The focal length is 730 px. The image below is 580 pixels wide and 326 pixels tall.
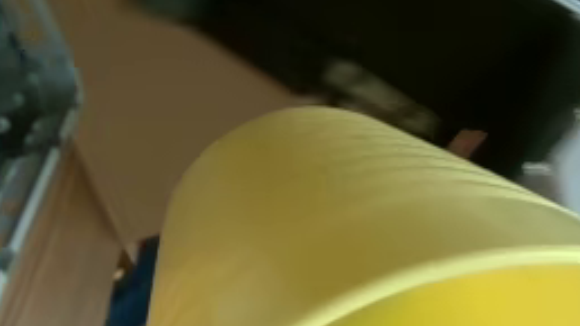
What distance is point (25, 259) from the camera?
695 millimetres

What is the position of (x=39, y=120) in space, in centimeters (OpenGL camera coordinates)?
(-24.0, 4.1, -66.8)

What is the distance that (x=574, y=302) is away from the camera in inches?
4.61

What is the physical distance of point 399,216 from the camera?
0.274ft

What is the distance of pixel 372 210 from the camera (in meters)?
0.09

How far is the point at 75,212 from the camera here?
0.88 meters

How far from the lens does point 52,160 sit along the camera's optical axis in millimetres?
594

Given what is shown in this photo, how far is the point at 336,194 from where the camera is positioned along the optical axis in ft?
0.32

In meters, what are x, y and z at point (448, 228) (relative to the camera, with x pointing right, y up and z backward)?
(0.016, -0.007, -0.079)

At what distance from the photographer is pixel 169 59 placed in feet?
3.07

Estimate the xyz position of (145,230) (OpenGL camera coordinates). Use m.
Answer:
(-0.211, -0.097, -1.037)

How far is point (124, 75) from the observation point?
936mm
